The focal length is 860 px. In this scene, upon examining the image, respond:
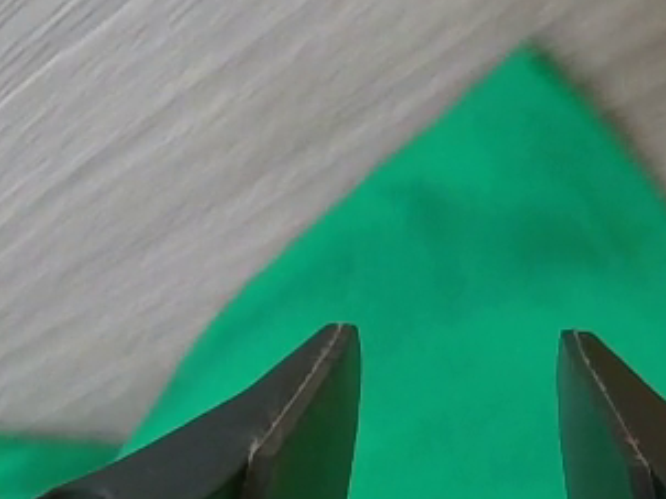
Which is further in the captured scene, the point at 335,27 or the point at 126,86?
the point at 126,86

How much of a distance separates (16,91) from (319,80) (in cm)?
12.0

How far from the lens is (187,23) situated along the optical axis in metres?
0.260

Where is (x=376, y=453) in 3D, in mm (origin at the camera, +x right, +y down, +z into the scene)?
(14, 61, 258)

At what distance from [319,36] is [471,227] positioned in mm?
67

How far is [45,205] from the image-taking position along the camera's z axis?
311 millimetres

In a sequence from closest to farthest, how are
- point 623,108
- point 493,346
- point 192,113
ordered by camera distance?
point 623,108, point 493,346, point 192,113

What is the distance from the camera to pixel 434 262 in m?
0.232

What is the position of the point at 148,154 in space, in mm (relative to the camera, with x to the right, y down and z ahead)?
(-56, -29, 280)

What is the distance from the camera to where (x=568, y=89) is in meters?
0.203

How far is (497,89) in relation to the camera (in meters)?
0.209

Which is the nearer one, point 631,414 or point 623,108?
point 631,414

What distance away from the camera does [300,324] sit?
0.844 ft

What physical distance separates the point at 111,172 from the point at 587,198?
0.158m

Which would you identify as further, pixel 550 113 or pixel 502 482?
pixel 502 482

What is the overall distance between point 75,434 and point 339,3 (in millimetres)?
191

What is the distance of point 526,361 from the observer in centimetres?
22.4

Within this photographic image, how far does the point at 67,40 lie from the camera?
0.287 m

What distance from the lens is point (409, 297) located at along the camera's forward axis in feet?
0.781

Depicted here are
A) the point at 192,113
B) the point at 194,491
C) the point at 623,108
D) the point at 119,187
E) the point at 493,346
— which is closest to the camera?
the point at 194,491

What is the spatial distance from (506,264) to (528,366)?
0.028 metres

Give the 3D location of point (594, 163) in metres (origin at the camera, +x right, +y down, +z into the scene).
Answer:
(0.063, -0.021, 0.201)

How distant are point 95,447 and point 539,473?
17.1 centimetres
